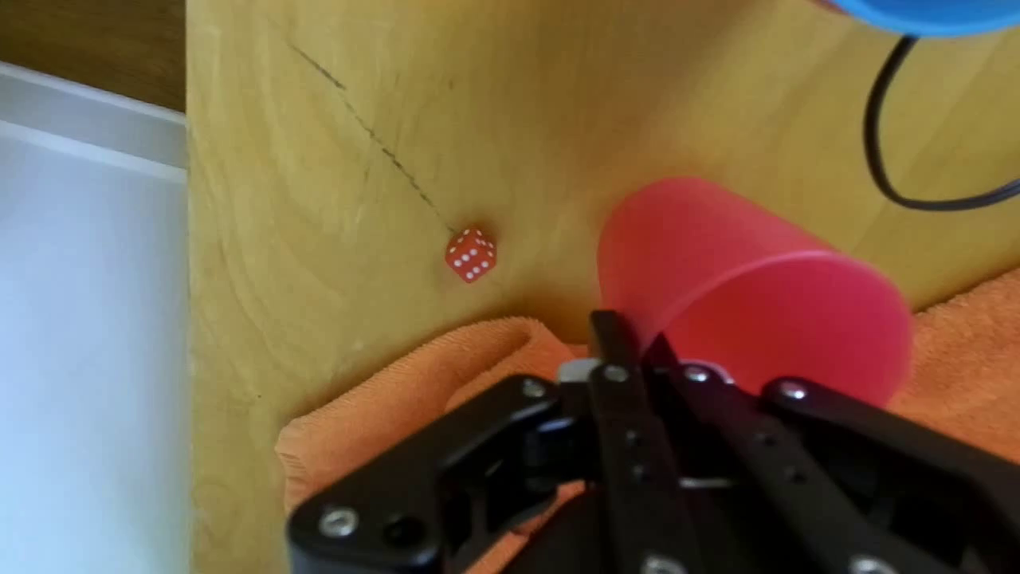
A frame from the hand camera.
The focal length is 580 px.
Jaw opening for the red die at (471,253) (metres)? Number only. 0.020
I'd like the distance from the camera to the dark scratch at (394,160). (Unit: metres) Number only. 0.223
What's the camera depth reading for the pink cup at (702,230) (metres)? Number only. 0.162
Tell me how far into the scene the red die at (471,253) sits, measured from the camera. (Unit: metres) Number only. 0.229
